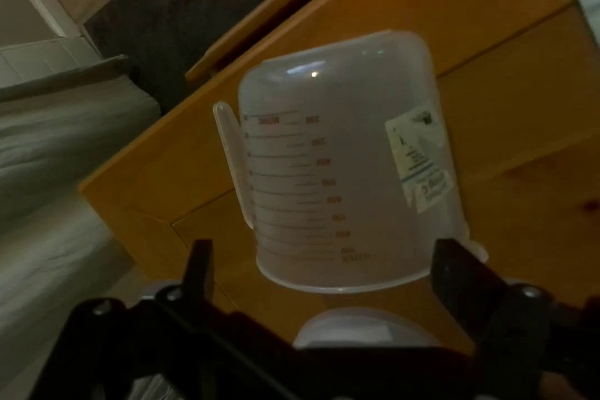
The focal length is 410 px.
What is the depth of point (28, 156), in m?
0.90
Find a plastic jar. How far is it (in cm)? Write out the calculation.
Pixel: (345, 223)
Edge pixels: (311, 48), (379, 289)
Size in pixels = √((379 - 311)² + (289 - 48)²) = 250 px
Actual size ≈ 12.8 cm
Distance = focal length × actual size / size in pixels = 410 × 12.8 / 250 = 21.0 cm
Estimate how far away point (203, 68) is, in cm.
44.7
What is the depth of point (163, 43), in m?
1.28
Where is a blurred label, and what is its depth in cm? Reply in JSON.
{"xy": [420, 158], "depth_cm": 20.2}
